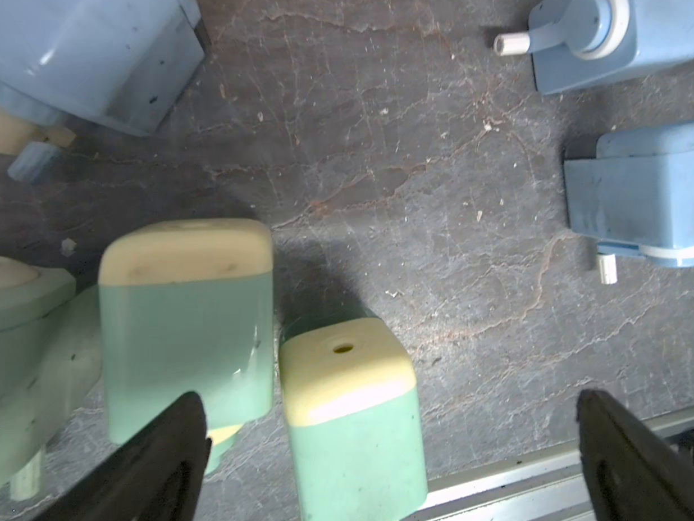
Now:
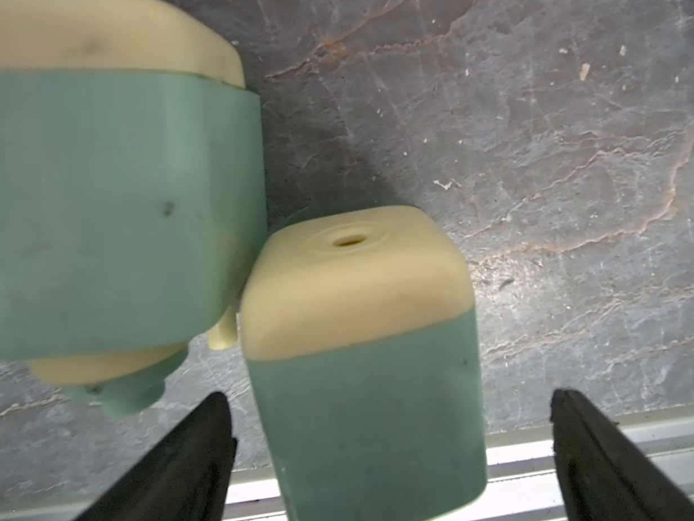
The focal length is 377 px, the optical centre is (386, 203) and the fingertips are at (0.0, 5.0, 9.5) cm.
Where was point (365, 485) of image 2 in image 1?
[357, 500]
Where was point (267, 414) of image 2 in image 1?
[301, 459]
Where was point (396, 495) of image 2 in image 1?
[375, 506]
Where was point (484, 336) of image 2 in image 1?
[423, 402]
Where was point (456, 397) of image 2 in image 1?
[409, 439]
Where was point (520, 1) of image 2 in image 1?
[437, 174]
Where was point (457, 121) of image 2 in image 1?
[400, 251]
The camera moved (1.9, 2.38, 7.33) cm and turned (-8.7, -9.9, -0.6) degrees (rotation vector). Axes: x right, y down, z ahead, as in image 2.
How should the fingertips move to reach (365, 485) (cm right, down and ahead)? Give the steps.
Match in image 1: (357, 500)
Lens distortion: small, but non-square pixels can throw off triangulation
Depth ≈ 8.6 cm
Right of the camera ≈ -0.5 cm
Down from the camera ≈ 6.0 cm
Offset = (right, down, depth) - fingertips = (-0.5, 6.0, 8.6) - (0.0, 5.0, 9.5) = (-0.5, 1.0, -0.9) cm
Between the fingers? yes
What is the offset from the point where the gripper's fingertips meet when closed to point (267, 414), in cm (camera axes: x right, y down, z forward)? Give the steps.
Match in image 1: (301, 459)
Lens distortion: small
Corrected for the turn = (301, 459) rotated by (8.7, 9.9, 0.6) degrees = (370, 378)
Parallax in x = 370 - 267 = 103 px
Pixels from centre = 370 - 386 = -16 px
Depth = (focal length · move right - pixels from centre · move ahead) / parallax = (377 · 1.9 - (-16) · 7.33) / 103 = (716.3 - (-117.28)) / 103 = 833.58 / 103 = 8.1 cm
Right of the camera ≈ -2.6 cm
Down from the camera ≈ 4.2 cm
Offset = (right, down, depth) - fingertips = (-2.6, 4.2, 8.1) - (0.0, 5.0, 9.5) = (-2.6, -0.8, -1.4) cm
Between the fingers? maybe
